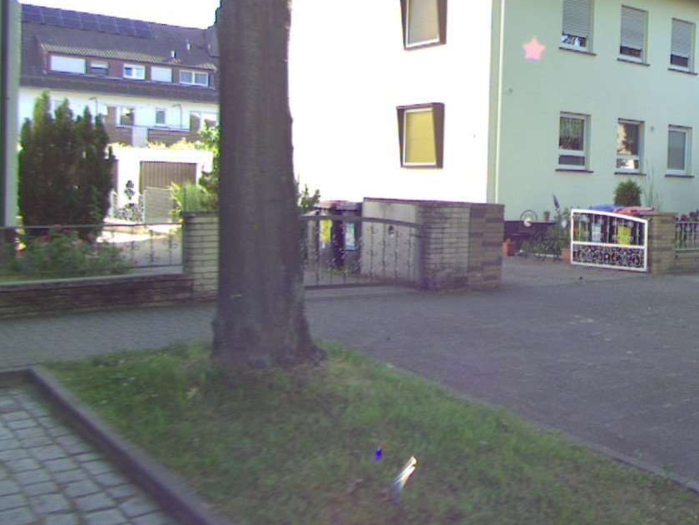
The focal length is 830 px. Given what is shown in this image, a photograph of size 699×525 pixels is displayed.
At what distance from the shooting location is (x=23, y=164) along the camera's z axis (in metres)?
12.9

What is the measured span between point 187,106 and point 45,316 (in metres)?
49.3

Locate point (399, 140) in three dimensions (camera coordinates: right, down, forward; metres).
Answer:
(1.29, -2.92, 20.43)

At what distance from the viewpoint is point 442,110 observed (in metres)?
18.8

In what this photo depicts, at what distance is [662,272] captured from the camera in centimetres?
1319

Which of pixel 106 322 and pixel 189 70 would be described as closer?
pixel 106 322

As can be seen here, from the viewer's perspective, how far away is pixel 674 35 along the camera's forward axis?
20912mm

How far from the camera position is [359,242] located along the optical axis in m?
12.3

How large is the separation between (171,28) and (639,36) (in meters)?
45.0

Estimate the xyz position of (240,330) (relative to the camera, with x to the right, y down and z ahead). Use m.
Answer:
(-0.71, 0.44, 5.74)

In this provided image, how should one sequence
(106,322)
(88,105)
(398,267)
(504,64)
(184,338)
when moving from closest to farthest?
(184,338), (106,322), (398,267), (88,105), (504,64)

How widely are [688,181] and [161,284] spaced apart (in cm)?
1716

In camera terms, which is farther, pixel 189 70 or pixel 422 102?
pixel 189 70

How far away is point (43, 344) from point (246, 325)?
2.01m

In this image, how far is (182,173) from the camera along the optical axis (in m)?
32.5

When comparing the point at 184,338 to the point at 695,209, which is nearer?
the point at 184,338

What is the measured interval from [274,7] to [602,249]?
10547 mm

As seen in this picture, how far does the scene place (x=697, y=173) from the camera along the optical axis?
21.9 metres

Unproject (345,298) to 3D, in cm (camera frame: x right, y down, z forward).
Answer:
(-2, 40, 979)

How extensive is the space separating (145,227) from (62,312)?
115 centimetres

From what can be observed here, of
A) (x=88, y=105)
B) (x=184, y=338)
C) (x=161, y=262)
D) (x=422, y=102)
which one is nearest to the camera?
(x=184, y=338)

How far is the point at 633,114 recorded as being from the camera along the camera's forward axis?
20.2 meters

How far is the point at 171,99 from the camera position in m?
55.1
